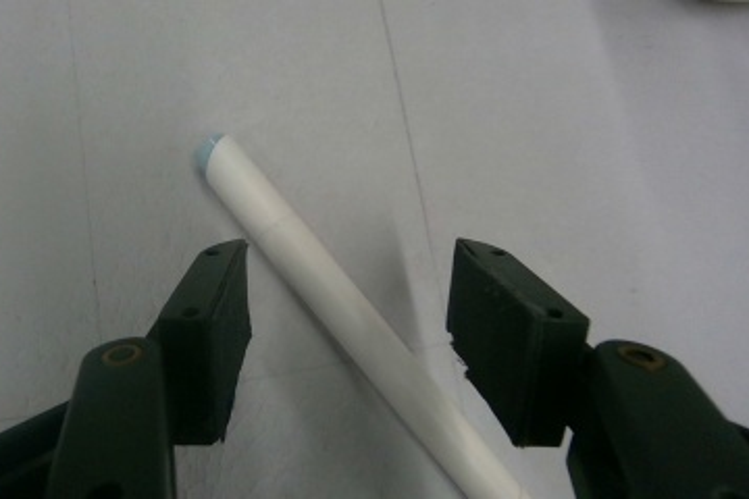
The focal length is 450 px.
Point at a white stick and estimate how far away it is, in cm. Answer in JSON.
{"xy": [281, 233], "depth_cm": 11.5}
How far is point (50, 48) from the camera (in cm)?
12.6
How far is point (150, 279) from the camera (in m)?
0.121
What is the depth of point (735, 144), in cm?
14.6
